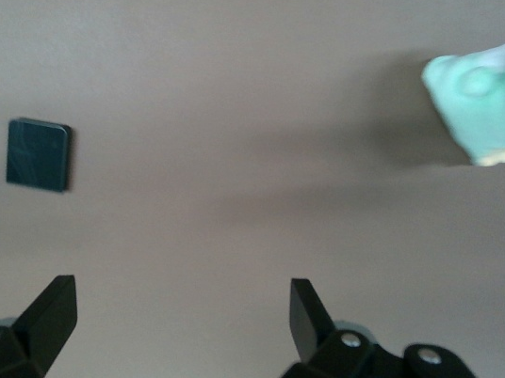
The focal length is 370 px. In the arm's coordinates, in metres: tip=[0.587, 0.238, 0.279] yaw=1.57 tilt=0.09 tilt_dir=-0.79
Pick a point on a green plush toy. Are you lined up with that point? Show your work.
Green plush toy: pixel (468, 86)
Where the gripper would land: (214, 162)
Error right in the picture ≈ 0.243 m
Error up in the picture ≈ 0.088 m
Picture right, in the arm's axes = (cos(yaw), sin(yaw)) = (cos(1.57), sin(1.57)) = (0.001, 1.000)
Picture up, in the arm's axes = (-sin(yaw), cos(yaw)) = (-1.000, 0.001)
Move = error right · picture right + error up · picture up = 0.243 · (0.001, 1.000) + 0.088 · (-1.000, 0.001) = (-0.088, 0.243) m
New position = tip + move = (0.587, 0.238) + (-0.088, 0.243) = (0.499, 0.481) m
Length of the move = √((-0.088)² + 0.243²) = 0.258 m
Lined up (within 0.02 m)? 0.258 ≥ 0.02, so no
